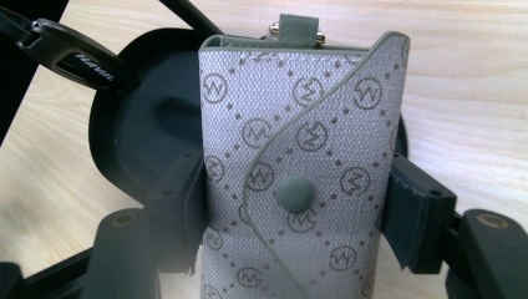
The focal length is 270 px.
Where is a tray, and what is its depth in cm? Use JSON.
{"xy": [142, 131], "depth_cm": 27.6}
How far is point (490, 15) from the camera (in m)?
0.165
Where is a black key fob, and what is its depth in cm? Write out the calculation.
Location: (75, 59)
Edges: (51, 71), (71, 30)
Size in pixels = sqrt((71 - 51)^2 + (71 - 30)^2) = 46 px
Physical size: about 3.5 cm
Depth = focal length * physical size / size in pixels = 270 * 3.5 / 46 = 20.5 cm
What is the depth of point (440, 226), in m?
0.068
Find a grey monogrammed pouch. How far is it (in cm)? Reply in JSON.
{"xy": [299, 155], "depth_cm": 7.5}
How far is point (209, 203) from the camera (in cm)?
8.4
